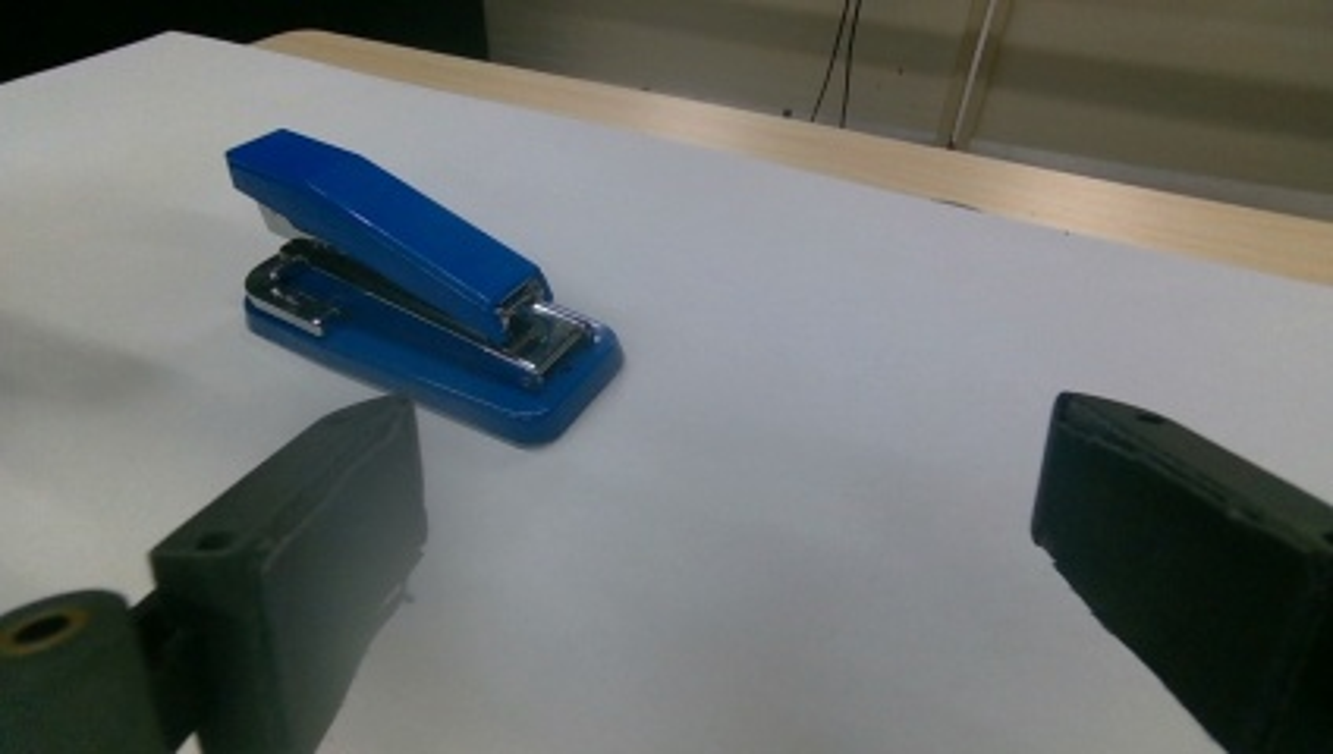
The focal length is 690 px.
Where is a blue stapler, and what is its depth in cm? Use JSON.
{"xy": [391, 293], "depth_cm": 21.1}
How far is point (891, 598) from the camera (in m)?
0.159
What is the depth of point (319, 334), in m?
0.217
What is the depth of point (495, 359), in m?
0.197
